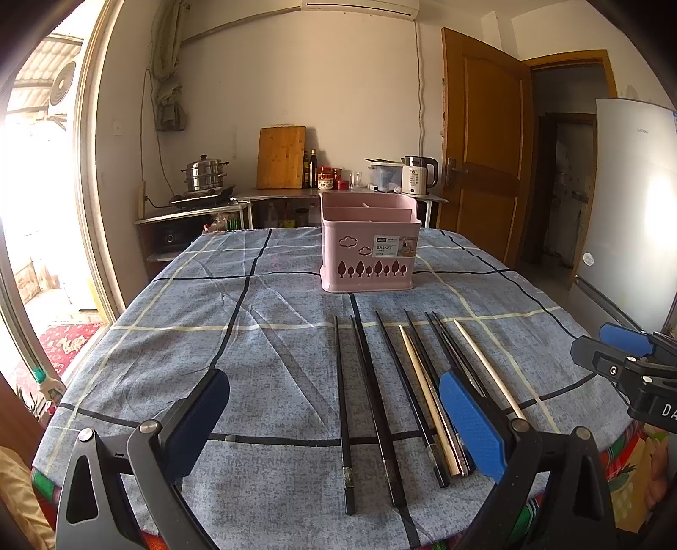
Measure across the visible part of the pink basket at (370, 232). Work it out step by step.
Actual size ≈ 14.3 cm
Edge pixels: (322, 241), (417, 242)
Size in the image = √((417 − 322)² + (242 − 241)²) = 95 px
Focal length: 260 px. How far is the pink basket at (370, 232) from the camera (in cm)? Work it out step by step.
Distance from the camera = focal length × actual size / size in the image = 260 × 14.3 / 95 = 39.1 cm
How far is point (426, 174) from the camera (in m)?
1.288
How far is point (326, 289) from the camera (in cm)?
40.6
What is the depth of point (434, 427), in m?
0.193
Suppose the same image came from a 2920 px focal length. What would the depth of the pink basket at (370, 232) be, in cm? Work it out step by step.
Distance from the camera = focal length × actual size / size in the image = 2920 × 14.3 / 95 = 439.5 cm
